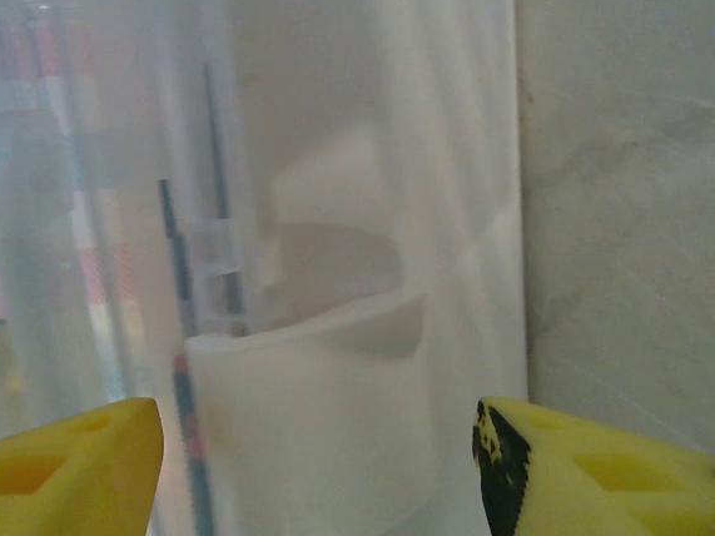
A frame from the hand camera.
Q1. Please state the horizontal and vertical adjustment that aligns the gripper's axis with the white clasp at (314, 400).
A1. left by 0 mm, up by 1 mm

